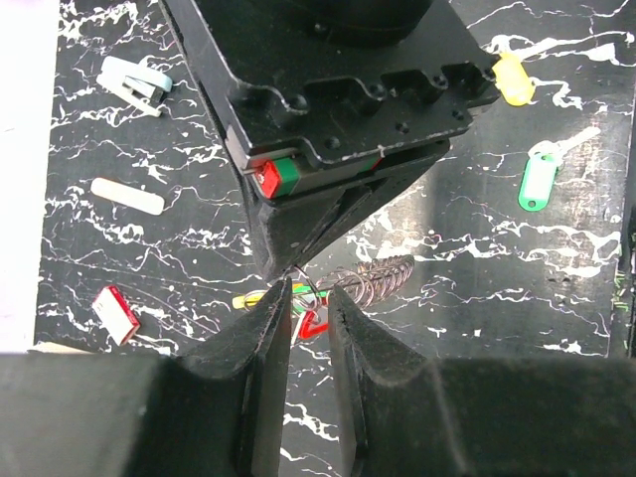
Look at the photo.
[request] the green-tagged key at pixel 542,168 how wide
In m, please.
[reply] About 0.022 metres.
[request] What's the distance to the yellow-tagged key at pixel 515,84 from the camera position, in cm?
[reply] About 33.3 centimetres.
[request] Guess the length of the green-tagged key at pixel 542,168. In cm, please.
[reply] About 4.8 centimetres.
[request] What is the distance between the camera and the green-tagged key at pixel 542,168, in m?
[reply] About 0.322 metres.
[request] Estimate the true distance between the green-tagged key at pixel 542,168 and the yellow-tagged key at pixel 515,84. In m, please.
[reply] About 0.077 metres.
